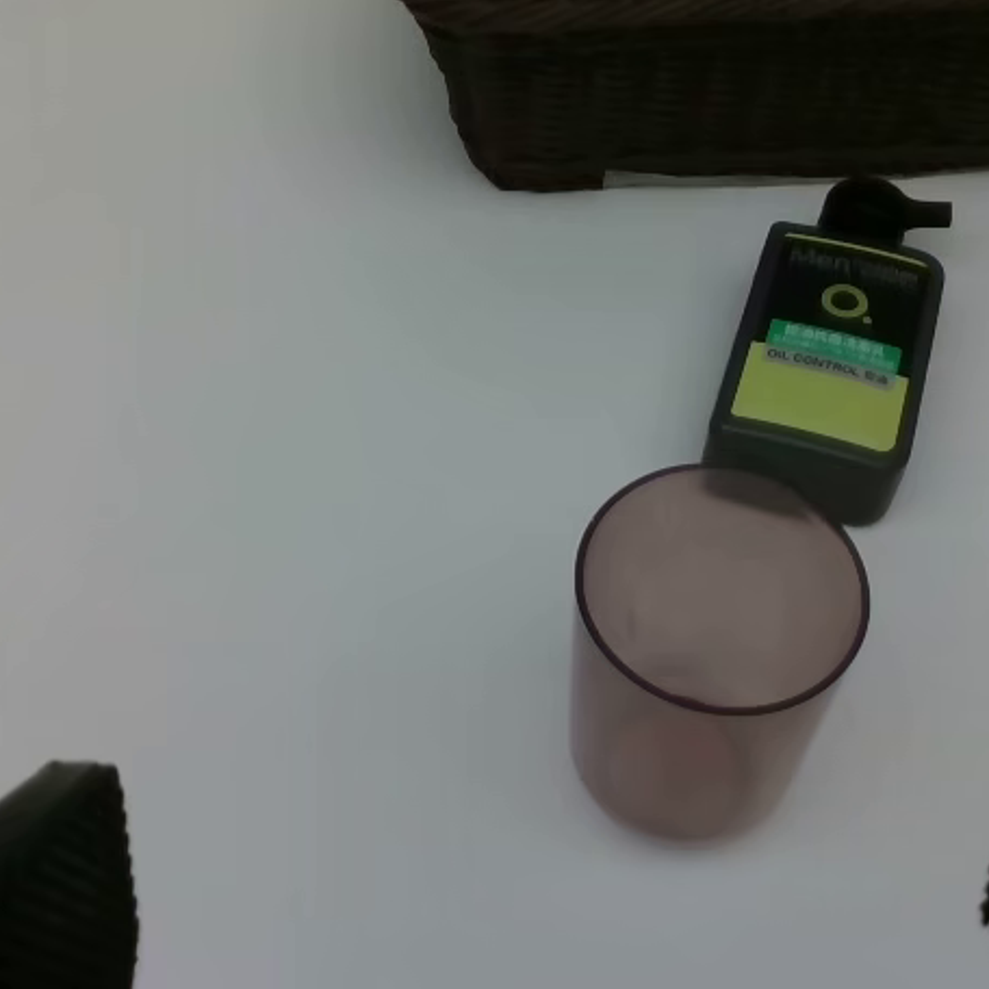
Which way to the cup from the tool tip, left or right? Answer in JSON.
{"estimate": "right"}
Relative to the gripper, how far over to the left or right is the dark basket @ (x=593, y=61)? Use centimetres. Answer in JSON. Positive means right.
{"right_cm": 2.3}
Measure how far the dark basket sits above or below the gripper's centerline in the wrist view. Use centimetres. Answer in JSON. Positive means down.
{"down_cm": -2.7}
